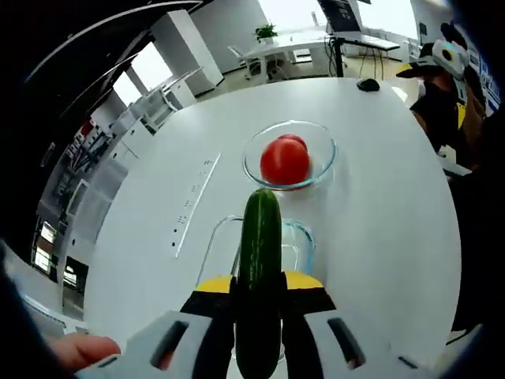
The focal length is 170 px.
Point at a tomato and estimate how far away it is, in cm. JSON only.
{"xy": [285, 165], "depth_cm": 22.7}
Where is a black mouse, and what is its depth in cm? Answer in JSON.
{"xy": [367, 84], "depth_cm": 39.1}
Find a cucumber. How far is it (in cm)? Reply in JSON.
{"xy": [258, 316], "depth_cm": 8.0}
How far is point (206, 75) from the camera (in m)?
3.043
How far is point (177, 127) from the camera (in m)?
0.698
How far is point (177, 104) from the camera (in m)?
2.199
